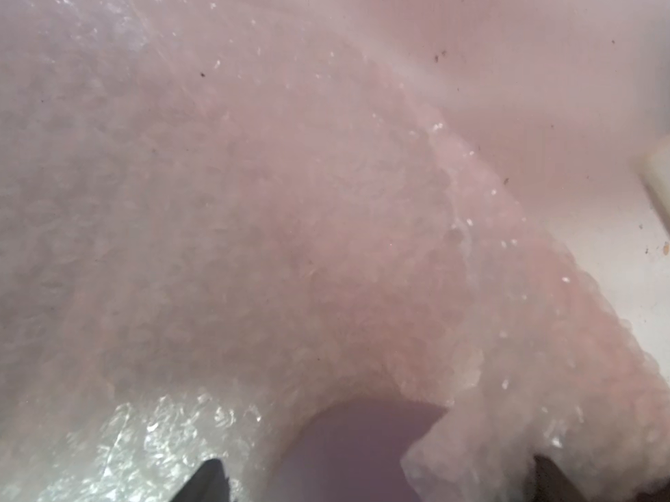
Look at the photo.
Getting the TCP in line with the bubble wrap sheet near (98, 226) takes 8.0 centimeters to the left and 2.7 centimeters up.
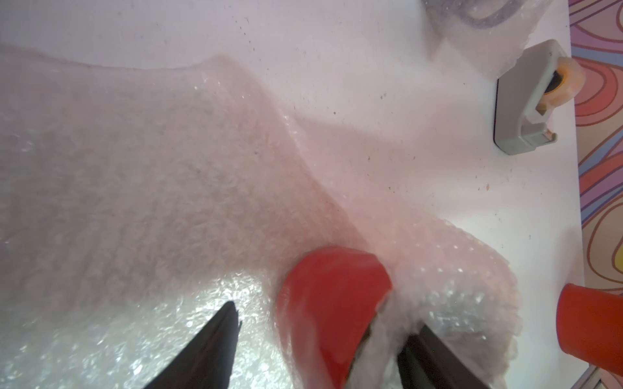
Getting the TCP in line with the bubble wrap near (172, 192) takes 7.7 centimeters to the left and 3.3 centimeters up.
